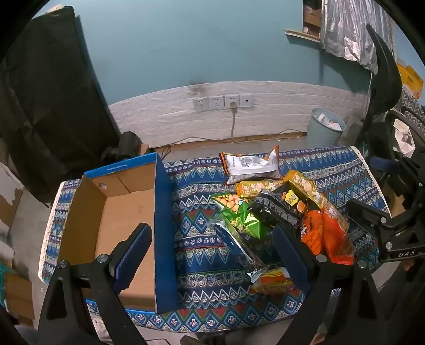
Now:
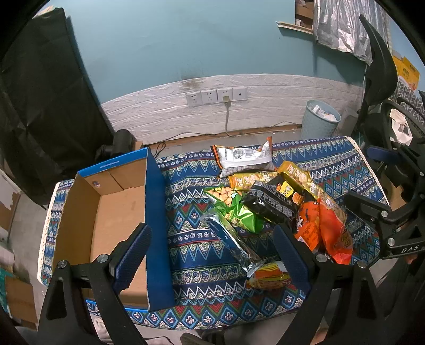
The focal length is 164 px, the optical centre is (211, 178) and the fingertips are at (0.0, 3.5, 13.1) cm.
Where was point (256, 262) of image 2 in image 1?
[260, 268]
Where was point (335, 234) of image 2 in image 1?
[337, 242]
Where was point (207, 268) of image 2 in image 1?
[212, 273]
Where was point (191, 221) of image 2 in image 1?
[198, 227]
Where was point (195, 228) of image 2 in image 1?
[202, 233]
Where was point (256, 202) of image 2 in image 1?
[263, 210]
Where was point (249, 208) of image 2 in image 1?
[256, 215]
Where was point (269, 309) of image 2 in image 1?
[272, 314]
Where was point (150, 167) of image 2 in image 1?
[159, 172]
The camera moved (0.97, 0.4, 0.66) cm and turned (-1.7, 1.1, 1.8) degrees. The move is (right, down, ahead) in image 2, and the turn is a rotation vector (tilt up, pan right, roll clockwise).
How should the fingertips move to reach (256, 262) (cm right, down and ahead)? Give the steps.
In image 1: (260, 268)
Lens distortion: too large to triangulate
Depth ~ 25.4 cm
Right of the camera ~ 7.9 cm
Down from the camera ~ 14.9 cm
From the fingertips = (right, down, depth) - fingertips = (7.9, 14.9, 25.4) - (0.0, 3.5, 13.1) = (7.9, 11.4, 12.3) cm
Would closing now pinch that exact spot? no
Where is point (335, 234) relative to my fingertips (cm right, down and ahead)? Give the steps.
In image 1: (337, 242)
Lens distortion: too large to triangulate
Depth ~ 19.3 cm
Right of the camera ~ 19.8 cm
Down from the camera ~ 8.9 cm
From the fingertips = (right, down, depth) - fingertips = (19.8, 8.9, 19.3) - (0.0, 3.5, 13.1) = (19.8, 5.4, 6.2) cm
Would closing now pinch that exact spot? no
